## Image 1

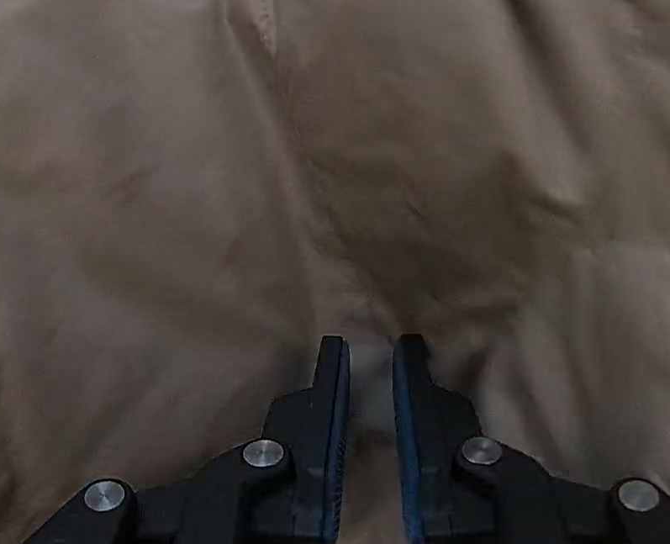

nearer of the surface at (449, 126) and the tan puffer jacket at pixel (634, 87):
The tan puffer jacket at pixel (634, 87).
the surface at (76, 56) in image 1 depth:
12 cm.
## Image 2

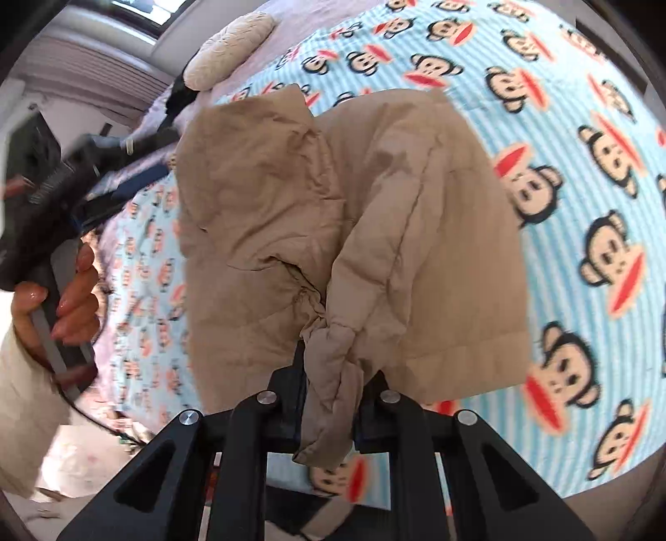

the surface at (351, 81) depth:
29 cm.
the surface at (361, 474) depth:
19 cm.
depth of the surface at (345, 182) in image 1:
12 cm.
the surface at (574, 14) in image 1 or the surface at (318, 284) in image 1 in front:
The surface at (574, 14) in image 1.
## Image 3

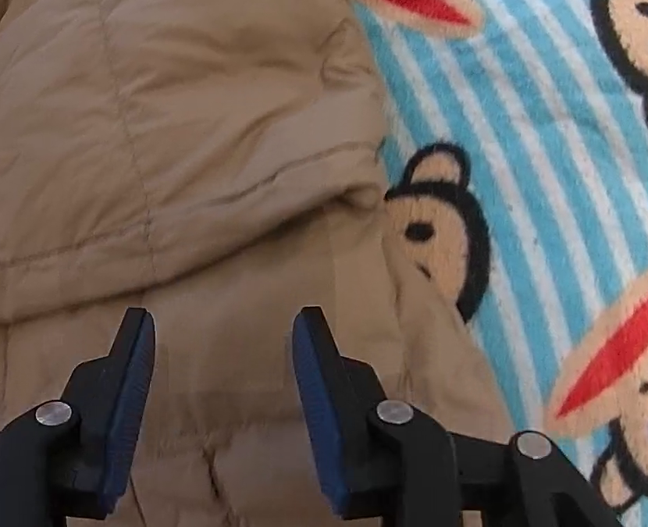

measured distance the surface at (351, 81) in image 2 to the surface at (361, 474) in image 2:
49 cm.
